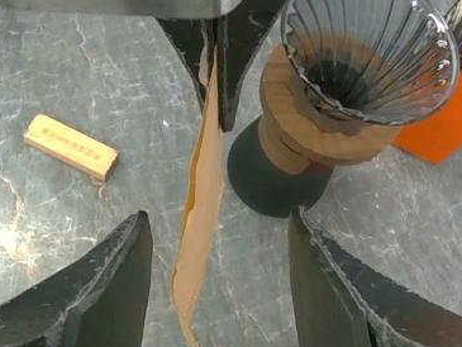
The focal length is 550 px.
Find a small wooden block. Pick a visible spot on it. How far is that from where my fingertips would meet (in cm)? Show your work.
Where the fingertips would meet: pixel (219, 224), depth: about 15.0 cm
Small wooden block: pixel (51, 136), depth: about 44.9 cm
Forward = object depth - fingertip depth = 44.9 - 15.0 = 29.9 cm
Right of the fingertips: about -14.1 cm
Down from the fingertips: about -3.9 cm
Distance = sqrt(forward^2 + right^2 + down^2) = sqrt(29.9^2 + (-14.1)^2 + (-3.9)^2) = 33.3 cm
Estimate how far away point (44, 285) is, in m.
0.095
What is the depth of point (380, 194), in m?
0.509
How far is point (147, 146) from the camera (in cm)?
47.8
